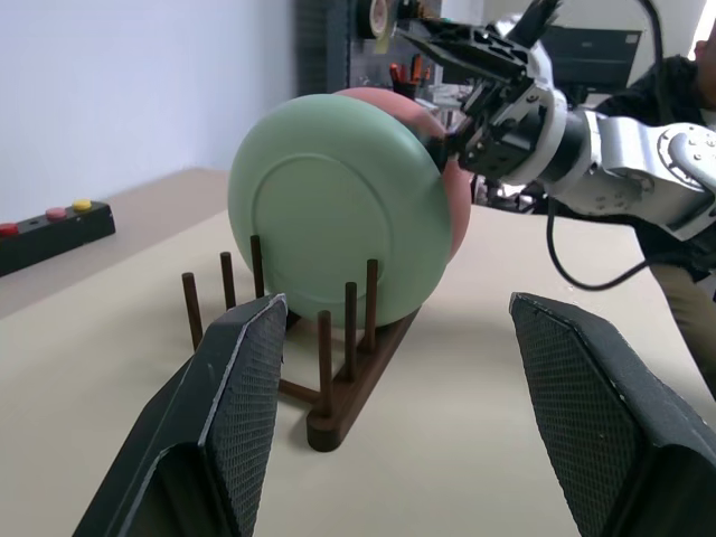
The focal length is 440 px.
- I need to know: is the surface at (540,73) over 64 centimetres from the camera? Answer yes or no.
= no
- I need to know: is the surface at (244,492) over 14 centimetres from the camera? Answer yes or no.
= no
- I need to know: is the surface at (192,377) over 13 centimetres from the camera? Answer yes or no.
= no
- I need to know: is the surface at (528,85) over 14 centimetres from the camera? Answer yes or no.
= yes
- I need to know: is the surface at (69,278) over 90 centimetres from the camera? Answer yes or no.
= no
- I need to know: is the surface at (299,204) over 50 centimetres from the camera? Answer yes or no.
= no
